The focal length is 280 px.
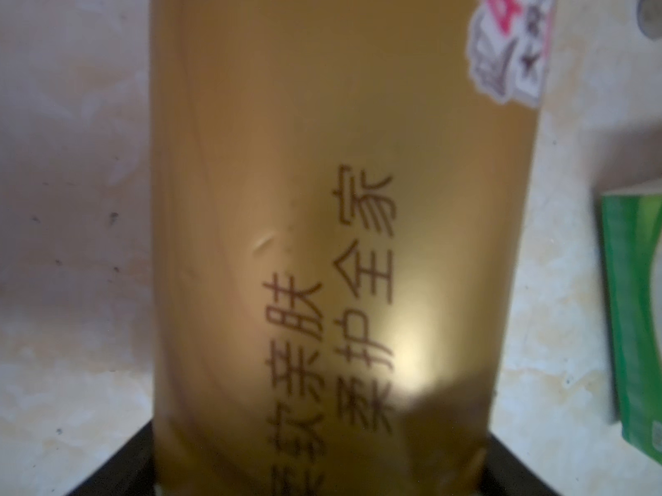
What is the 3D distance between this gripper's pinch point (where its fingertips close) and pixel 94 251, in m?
0.111

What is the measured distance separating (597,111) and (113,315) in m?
0.259

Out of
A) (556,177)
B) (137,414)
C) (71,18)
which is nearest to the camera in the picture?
(71,18)

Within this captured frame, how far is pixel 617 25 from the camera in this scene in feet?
0.498

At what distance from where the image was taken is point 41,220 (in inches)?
4.32

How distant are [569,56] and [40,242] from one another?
263mm

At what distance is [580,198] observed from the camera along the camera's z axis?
0.160m

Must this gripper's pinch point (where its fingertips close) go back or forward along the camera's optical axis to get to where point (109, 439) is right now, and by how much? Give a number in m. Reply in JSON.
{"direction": "forward", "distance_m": 0.030}

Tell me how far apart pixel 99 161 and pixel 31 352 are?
86 mm

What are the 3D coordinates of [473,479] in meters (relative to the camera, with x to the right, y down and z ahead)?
(0.031, 0.048, 0.065)

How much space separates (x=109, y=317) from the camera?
119 millimetres

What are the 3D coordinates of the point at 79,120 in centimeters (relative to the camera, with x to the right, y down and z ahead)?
(-10.6, -5.1, 10.9)

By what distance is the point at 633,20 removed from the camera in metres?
0.153

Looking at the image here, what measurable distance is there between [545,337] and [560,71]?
0.432 ft

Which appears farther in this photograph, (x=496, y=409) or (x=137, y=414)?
(x=496, y=409)

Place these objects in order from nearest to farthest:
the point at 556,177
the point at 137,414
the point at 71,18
the point at 71,18 < the point at 137,414 < the point at 556,177

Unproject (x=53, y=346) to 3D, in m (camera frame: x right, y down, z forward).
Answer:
(-0.125, 0.041, 0.116)

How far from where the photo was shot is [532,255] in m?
0.159

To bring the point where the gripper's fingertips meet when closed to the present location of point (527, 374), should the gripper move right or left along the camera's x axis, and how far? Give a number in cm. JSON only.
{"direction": "right", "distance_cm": 11.7}

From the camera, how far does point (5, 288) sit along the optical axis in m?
0.110

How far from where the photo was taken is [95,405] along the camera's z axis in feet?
0.402

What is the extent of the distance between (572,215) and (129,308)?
229 millimetres

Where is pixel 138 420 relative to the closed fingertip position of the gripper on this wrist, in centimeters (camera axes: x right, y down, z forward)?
(-8.5, 2.8, 3.1)

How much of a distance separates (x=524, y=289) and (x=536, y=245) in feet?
0.076

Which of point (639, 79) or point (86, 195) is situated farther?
point (639, 79)

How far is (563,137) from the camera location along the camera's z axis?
0.504ft

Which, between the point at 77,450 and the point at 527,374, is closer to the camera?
the point at 77,450
